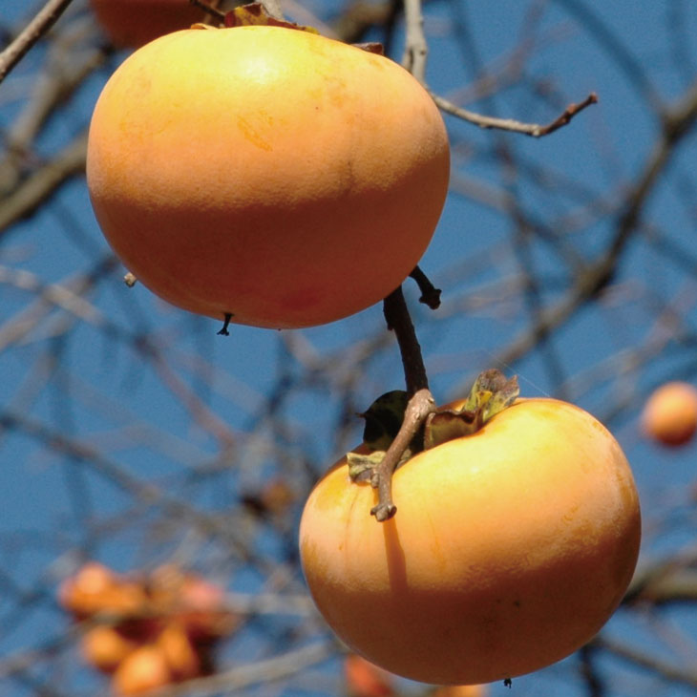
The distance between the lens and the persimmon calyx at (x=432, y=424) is 383 millimeters.
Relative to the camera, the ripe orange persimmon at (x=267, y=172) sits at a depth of 355 millimeters.
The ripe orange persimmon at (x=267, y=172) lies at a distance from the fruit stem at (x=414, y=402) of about 63 millimeters.
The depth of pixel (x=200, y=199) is 356 millimeters.
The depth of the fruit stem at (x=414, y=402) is 381 millimeters.
